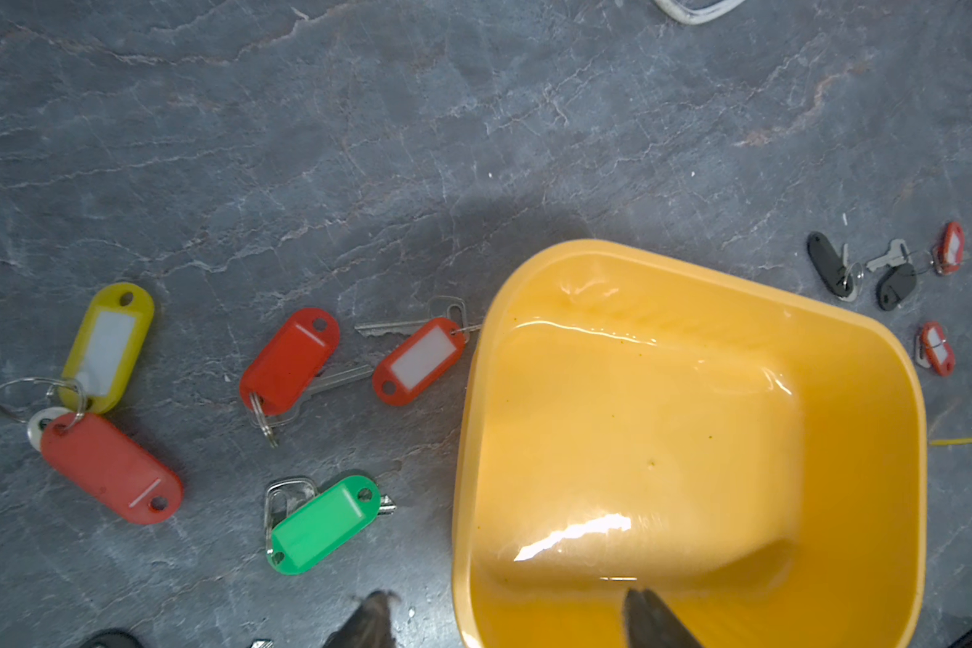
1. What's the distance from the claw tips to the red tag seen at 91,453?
Roughly 16.3 cm
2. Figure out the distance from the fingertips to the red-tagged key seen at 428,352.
Roughly 12.6 cm
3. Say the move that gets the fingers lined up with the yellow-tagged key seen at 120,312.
Left 14.8 cm and up 3.6 cm
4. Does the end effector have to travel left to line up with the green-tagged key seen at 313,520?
Yes
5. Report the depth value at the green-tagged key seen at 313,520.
Roughly 17.6 cm
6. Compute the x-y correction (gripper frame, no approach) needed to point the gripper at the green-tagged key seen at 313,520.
Left 8.3 cm and down 4.3 cm
